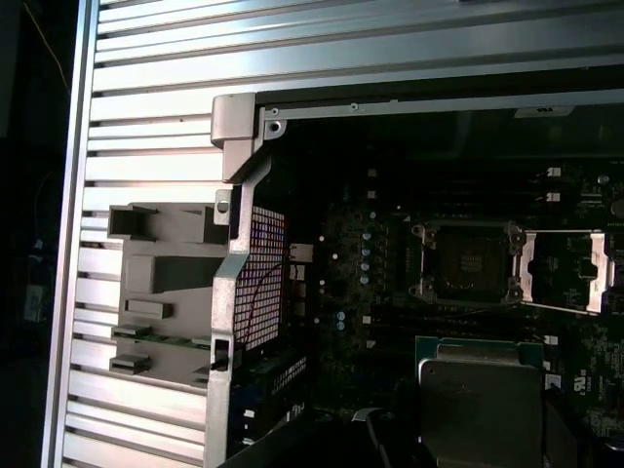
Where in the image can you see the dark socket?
[468, 261]

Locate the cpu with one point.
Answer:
(480, 395)

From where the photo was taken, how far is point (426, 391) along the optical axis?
12.9 centimetres

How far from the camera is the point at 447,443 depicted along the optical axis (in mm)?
124

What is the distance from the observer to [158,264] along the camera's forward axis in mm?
292

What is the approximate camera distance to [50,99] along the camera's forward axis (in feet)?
4.575
